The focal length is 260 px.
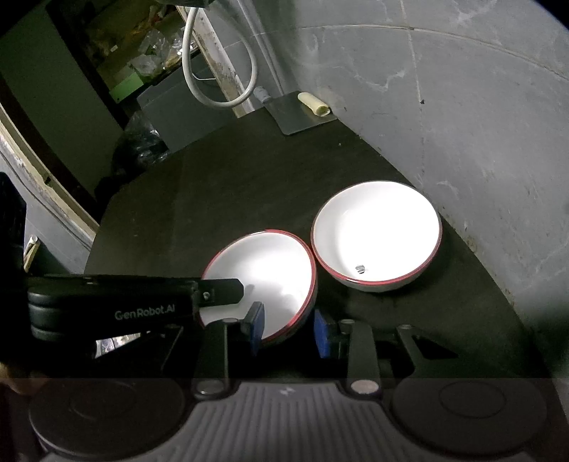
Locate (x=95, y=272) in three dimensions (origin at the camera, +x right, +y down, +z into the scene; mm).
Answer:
(-308, 41, 339)

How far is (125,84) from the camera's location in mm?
1293

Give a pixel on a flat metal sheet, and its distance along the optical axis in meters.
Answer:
[302,114], 0.381 meters

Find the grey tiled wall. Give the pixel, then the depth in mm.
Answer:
(480, 117), 104 mm

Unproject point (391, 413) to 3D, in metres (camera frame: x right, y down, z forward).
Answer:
(0.021, 0.035, 0.044)

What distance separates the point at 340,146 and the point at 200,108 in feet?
3.010

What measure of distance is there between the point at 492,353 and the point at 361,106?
26.4cm

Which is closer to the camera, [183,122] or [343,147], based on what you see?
[343,147]

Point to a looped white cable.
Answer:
(217,71)

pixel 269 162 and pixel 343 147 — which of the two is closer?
pixel 343 147

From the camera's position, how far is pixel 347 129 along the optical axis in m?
0.321

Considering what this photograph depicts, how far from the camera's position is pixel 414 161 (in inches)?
8.19

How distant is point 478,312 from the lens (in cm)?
13.9

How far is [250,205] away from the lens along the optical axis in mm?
287

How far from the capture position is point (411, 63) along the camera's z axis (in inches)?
5.26

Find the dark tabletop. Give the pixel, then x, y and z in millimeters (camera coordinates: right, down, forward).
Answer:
(221, 185), at (-90, -82, 338)

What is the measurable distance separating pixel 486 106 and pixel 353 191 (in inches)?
4.61

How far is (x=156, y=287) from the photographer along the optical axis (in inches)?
4.60

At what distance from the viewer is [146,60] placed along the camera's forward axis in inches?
50.14

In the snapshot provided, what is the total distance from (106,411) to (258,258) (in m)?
0.150
